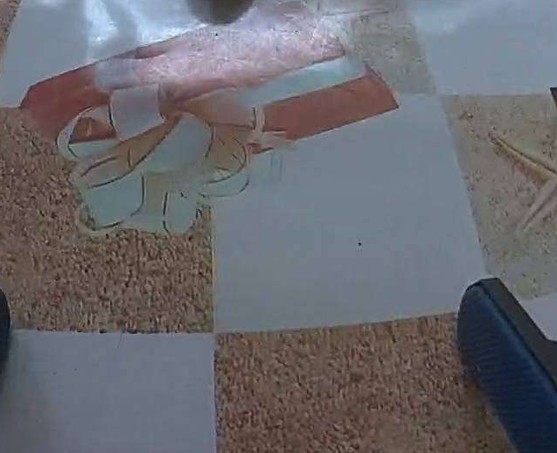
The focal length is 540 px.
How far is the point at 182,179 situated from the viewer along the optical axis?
12.8 centimetres

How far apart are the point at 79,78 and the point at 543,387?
13.6 centimetres

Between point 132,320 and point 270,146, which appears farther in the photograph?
point 270,146

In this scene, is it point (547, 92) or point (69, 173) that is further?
point (547, 92)

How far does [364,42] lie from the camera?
5.98 inches

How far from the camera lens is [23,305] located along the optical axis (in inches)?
4.37

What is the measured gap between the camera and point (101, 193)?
4.92 inches

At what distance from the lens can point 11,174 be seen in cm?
12.5

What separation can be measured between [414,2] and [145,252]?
0.388 feet

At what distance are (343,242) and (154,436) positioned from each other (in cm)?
6.0

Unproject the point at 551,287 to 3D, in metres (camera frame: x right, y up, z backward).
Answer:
(0.068, -0.018, -0.121)

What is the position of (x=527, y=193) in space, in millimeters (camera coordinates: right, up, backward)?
(67, 7, -132)

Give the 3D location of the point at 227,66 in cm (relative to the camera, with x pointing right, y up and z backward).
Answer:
(-1.4, 4.5, -14.4)

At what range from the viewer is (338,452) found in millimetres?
104

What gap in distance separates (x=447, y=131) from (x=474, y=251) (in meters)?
0.035

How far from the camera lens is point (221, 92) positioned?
14.0 cm

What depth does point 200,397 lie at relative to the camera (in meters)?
0.107

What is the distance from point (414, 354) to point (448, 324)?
11mm

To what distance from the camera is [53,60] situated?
0.466 ft

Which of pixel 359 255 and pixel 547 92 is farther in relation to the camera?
pixel 547 92

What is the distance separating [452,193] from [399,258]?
0.078 feet
